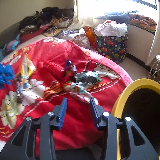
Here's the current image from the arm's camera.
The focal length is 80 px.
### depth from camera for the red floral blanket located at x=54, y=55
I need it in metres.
around 0.295 metres

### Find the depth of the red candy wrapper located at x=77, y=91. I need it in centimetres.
around 15.3 centimetres

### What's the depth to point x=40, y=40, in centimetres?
around 58.8 centimetres

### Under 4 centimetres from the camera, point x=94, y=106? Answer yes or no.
no

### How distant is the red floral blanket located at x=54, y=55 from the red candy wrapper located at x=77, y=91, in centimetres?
around 21.8 centimetres

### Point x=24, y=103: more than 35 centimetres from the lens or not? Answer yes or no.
no

